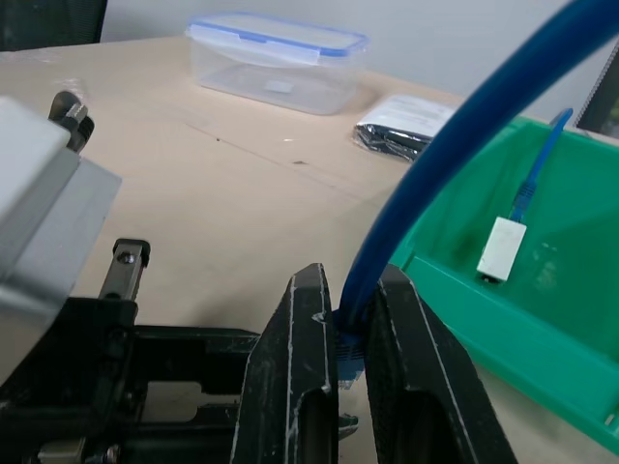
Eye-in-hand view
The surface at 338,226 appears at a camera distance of 25 centimeters.
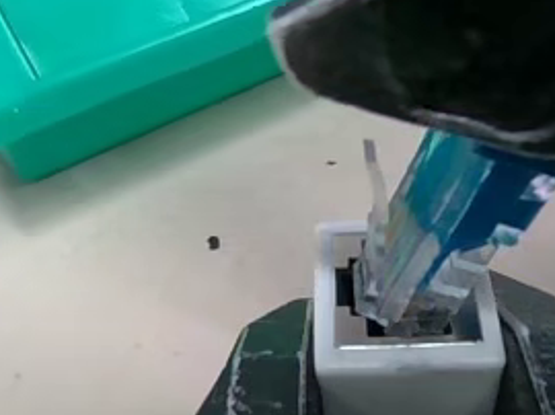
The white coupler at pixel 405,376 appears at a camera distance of 7 centimeters.
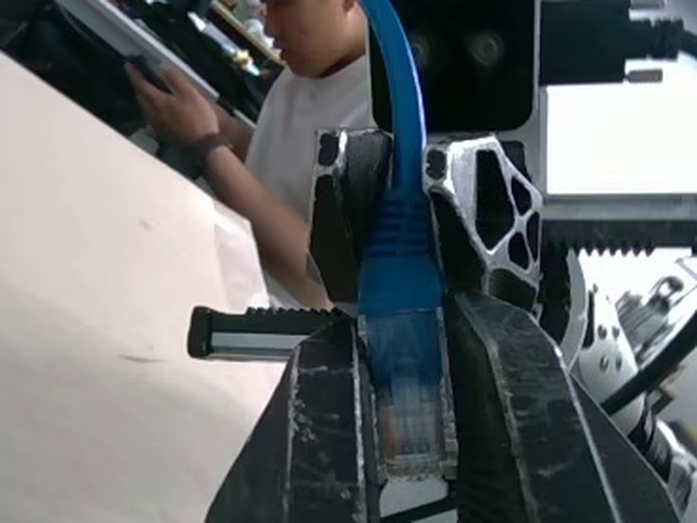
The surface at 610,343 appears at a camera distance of 28 centimeters.
